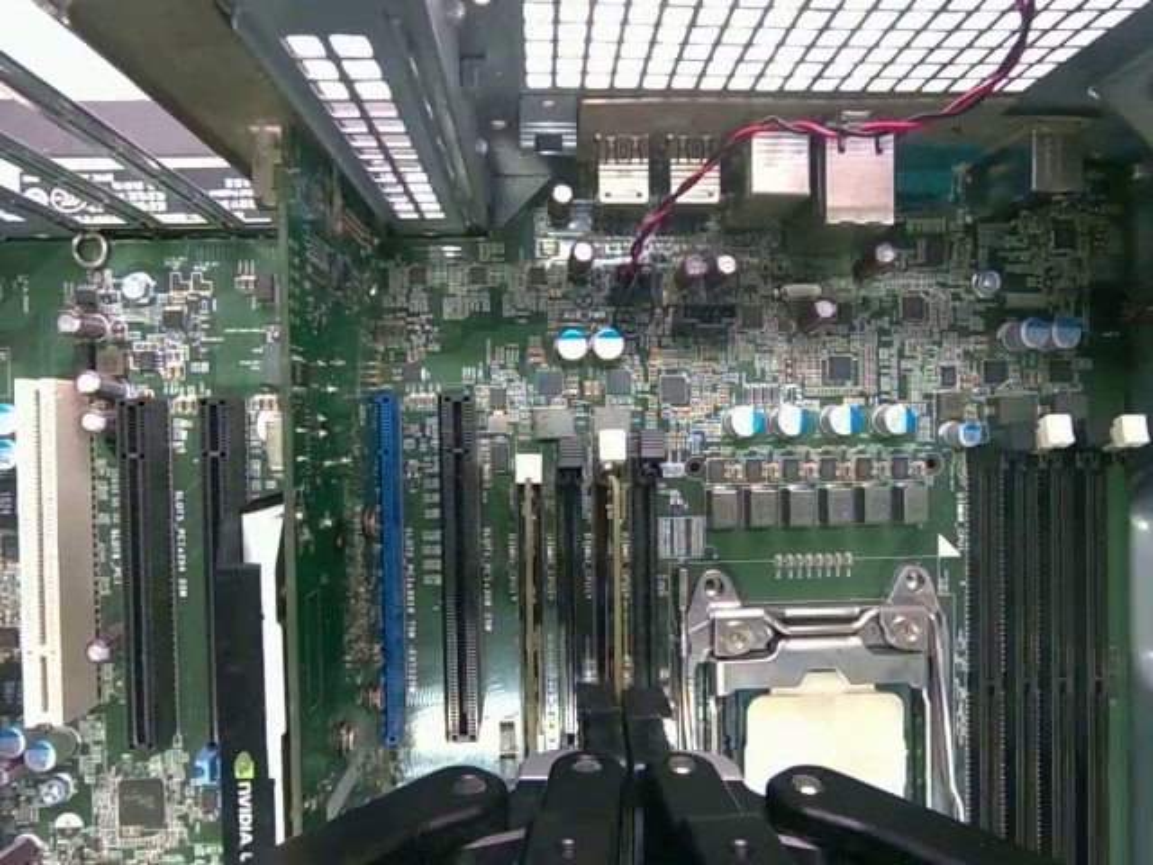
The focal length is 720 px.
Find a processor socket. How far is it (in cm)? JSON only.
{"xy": [822, 703], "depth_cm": 18.9}
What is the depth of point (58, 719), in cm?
17.4
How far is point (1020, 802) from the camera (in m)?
0.196
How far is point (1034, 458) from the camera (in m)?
0.188
